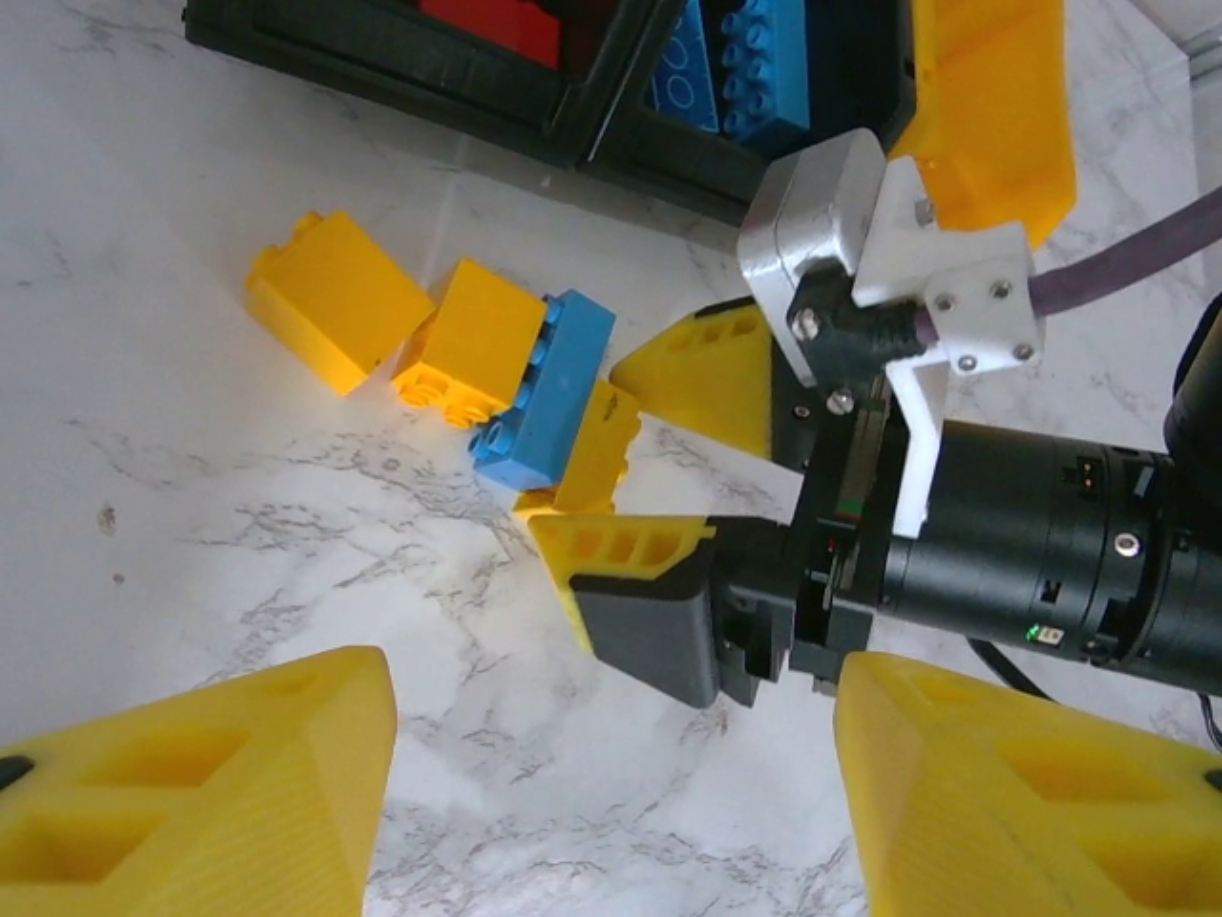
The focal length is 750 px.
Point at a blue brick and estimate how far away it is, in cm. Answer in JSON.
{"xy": [766, 90], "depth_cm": 31.7}
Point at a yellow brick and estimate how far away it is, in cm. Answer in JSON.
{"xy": [333, 297], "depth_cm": 20.7}
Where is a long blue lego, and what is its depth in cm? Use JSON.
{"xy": [524, 447], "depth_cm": 23.4}
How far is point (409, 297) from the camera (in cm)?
21.9
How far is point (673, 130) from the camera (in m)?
0.263
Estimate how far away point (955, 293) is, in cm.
13.7
